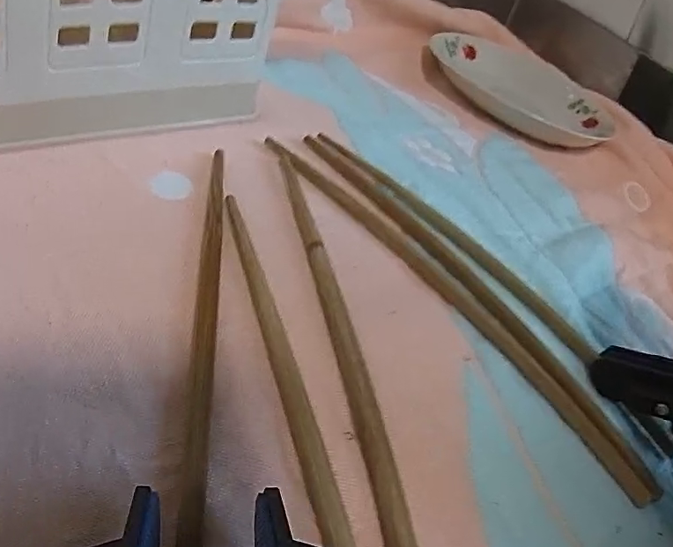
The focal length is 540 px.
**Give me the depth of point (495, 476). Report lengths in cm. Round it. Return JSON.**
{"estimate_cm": 16}

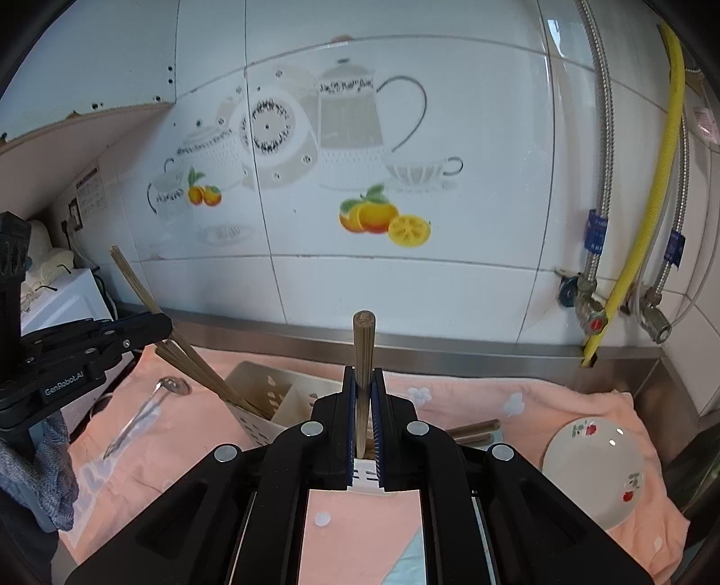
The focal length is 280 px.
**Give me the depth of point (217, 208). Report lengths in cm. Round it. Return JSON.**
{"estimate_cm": 32}

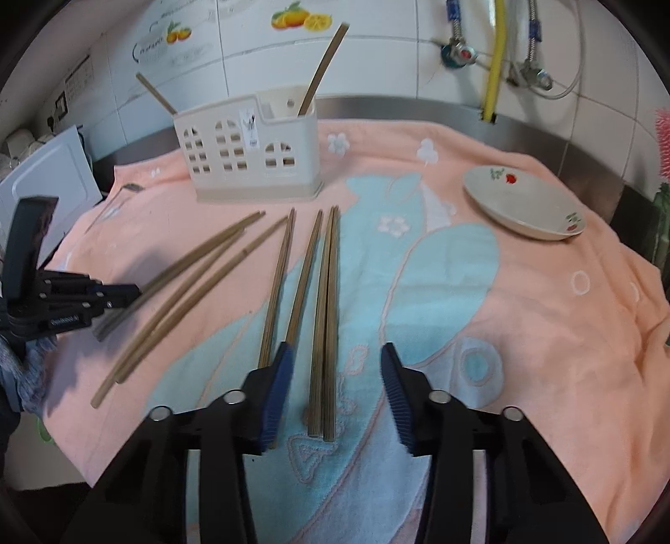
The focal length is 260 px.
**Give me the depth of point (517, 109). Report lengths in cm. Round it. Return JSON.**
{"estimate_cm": 28}

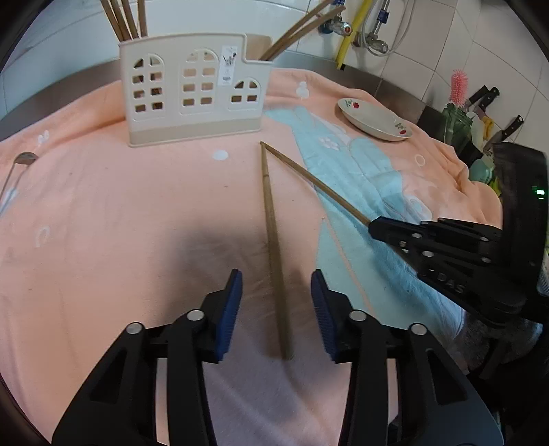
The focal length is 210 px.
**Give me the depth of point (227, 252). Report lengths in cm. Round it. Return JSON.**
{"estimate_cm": 16}

